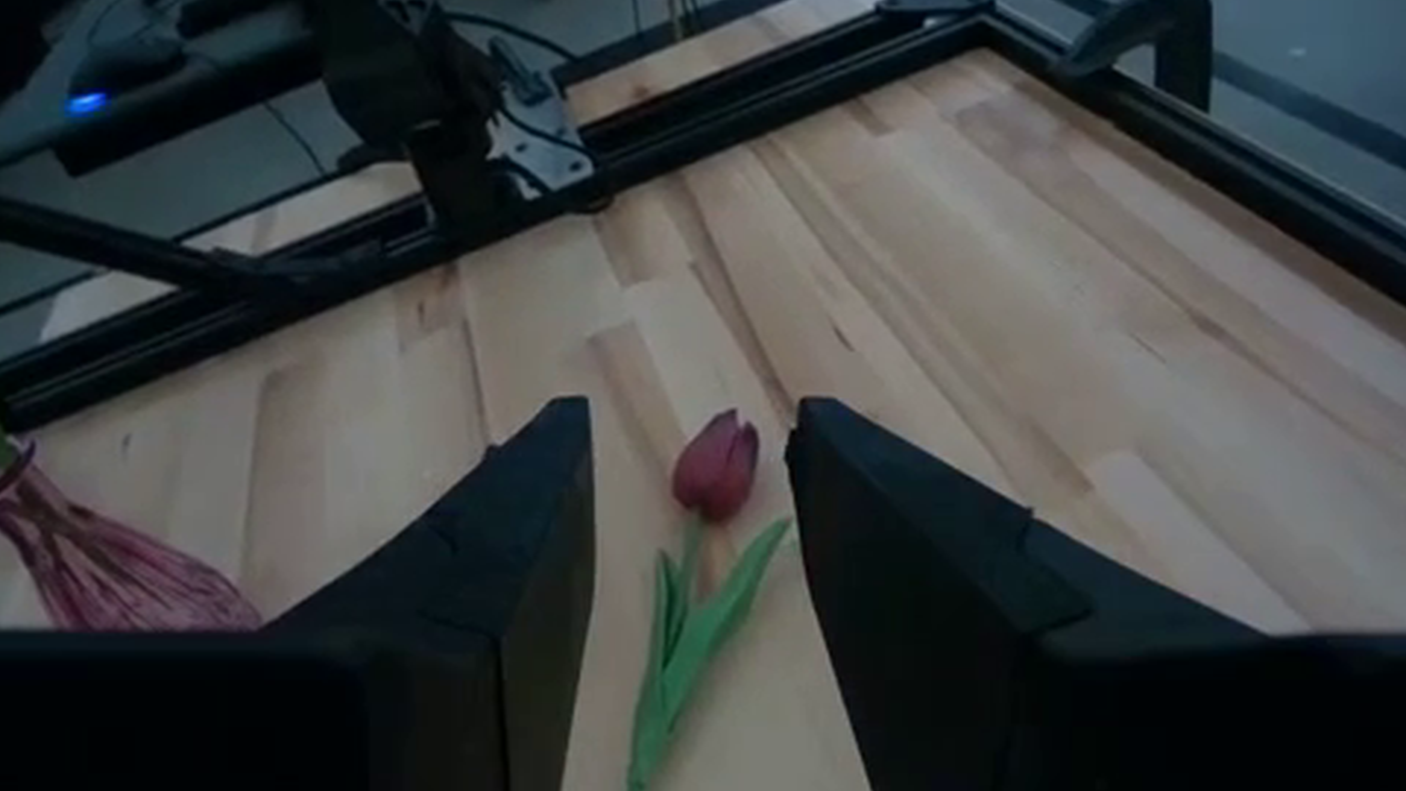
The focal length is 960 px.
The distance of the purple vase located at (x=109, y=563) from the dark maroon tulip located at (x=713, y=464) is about 24 cm.
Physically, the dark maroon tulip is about 5 cm in length.
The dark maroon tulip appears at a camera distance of 40 cm.
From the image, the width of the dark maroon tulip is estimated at 3 cm.
